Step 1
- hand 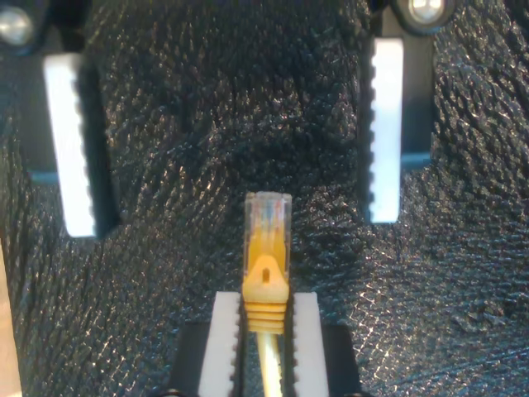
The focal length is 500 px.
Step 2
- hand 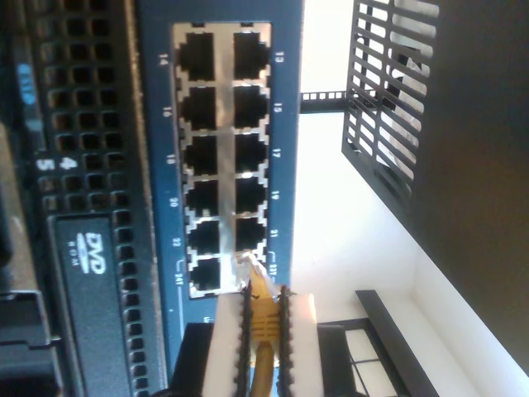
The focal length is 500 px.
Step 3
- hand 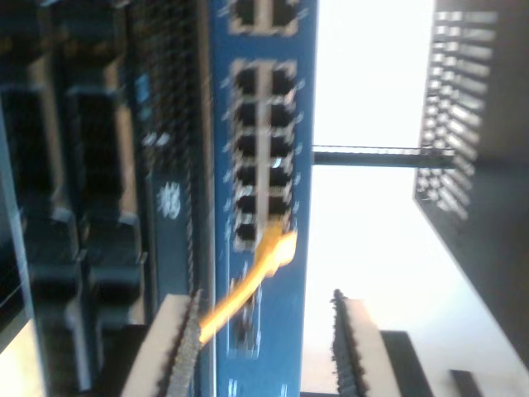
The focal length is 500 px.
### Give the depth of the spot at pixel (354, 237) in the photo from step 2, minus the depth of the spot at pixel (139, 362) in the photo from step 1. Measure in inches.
140.1 inches

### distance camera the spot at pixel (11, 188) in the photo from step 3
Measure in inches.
8.5 inches

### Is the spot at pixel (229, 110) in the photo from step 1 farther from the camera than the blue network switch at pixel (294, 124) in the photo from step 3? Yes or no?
yes

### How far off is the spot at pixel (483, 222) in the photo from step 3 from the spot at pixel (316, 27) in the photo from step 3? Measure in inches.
11.5 inches

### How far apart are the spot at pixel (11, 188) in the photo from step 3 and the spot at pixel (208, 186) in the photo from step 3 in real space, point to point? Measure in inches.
3.3 inches

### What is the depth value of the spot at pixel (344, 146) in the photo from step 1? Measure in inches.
15.3 inches

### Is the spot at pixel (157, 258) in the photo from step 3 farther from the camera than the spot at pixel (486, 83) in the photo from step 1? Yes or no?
no

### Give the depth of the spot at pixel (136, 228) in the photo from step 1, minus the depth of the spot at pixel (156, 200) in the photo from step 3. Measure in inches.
7.1 inches

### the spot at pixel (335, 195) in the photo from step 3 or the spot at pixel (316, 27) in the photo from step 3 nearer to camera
the spot at pixel (316, 27) in the photo from step 3

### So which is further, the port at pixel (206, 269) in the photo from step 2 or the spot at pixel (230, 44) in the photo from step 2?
the port at pixel (206, 269) in the photo from step 2

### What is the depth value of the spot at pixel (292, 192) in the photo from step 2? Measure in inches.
6.3 inches

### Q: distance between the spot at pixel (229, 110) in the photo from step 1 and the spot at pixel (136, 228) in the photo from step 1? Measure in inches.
4.7 inches

